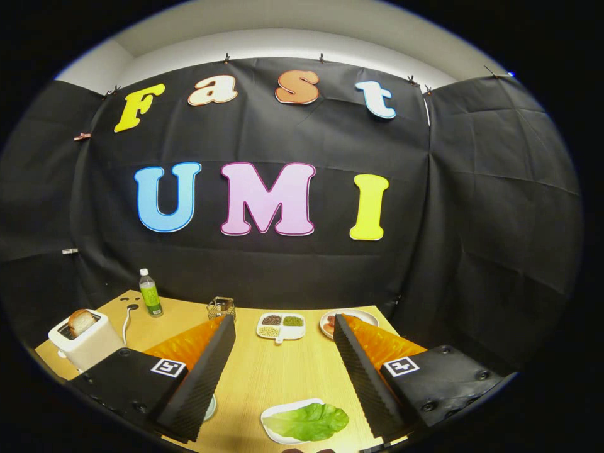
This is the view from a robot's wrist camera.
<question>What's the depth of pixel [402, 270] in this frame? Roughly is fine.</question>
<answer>0.90 m</answer>
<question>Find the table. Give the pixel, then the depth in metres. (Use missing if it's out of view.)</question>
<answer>[270, 384], 0.33 m</answer>
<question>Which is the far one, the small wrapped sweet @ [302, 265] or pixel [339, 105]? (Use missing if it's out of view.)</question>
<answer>missing</answer>
